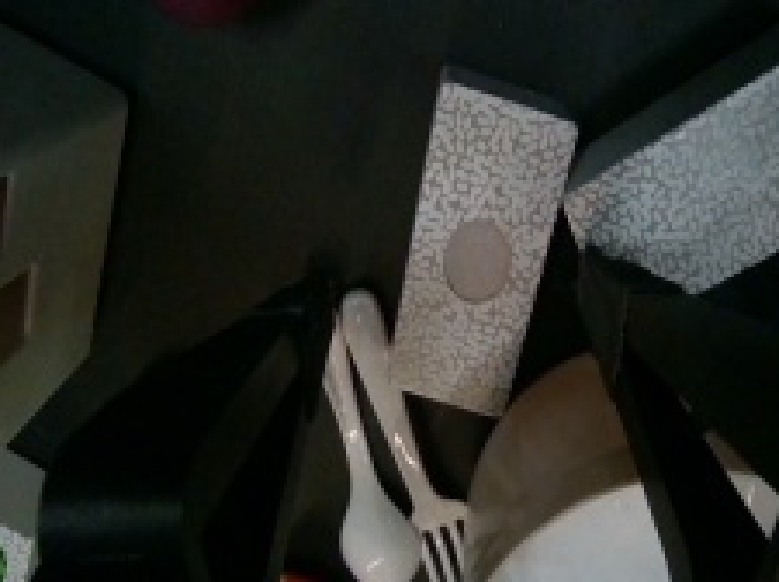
* **the grey speckled packet at pixel 479,247 width (real):** 0.036 metres
* **depth at the grey speckled packet at pixel 479,247:** 0.148 metres
* **line length the grey speckled packet at pixel 479,247 to the white bowl at pixel 645,559:** 0.115 metres
